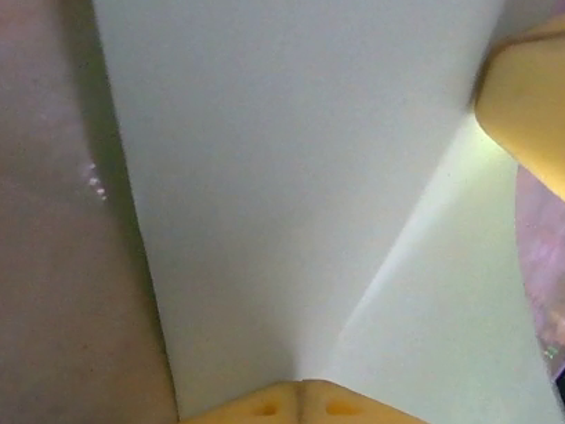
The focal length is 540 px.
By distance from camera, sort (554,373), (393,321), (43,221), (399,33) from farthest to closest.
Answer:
1. (554,373)
2. (393,321)
3. (399,33)
4. (43,221)

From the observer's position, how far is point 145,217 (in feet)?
0.184

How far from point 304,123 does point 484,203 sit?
0.244 ft

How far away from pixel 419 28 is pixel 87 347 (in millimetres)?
61

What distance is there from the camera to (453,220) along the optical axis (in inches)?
4.61

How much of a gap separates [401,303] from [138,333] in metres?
0.066

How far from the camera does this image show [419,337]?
0.426 feet

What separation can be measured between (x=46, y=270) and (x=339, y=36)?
4.2 centimetres

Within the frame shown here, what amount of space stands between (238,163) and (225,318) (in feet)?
0.073

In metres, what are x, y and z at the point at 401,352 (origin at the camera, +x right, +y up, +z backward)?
(0.027, -0.032, -0.125)

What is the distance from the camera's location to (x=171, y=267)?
0.202 ft

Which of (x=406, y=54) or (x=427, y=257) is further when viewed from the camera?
(x=427, y=257)

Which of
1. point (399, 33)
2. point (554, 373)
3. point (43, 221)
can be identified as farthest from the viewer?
point (554, 373)

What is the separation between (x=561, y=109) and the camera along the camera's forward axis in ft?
0.286

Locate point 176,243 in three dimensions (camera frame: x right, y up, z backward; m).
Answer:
(-0.012, -0.004, -0.061)

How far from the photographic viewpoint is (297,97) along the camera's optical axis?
0.065 m

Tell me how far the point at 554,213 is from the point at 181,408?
6.02 inches

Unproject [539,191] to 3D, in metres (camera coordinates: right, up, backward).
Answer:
(0.075, 0.006, -0.157)

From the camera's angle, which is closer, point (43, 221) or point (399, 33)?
point (43, 221)

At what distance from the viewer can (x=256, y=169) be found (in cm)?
6.5

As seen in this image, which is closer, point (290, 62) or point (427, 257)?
point (290, 62)

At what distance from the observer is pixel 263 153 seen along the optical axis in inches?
2.55

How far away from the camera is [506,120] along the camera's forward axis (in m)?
0.095
